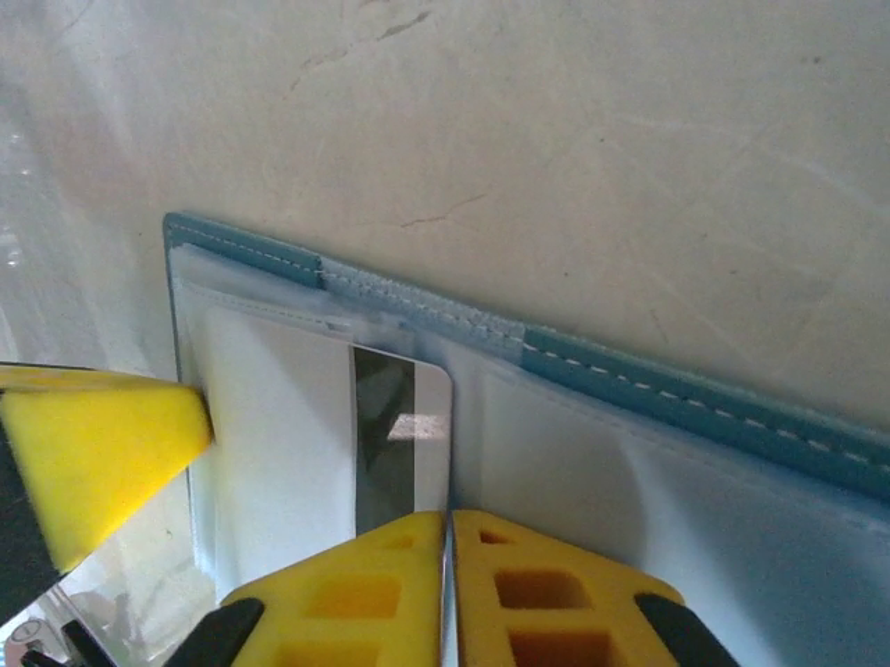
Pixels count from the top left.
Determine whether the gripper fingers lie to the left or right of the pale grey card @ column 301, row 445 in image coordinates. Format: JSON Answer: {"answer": "right"}
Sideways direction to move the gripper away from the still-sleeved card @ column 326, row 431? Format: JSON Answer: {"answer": "right"}
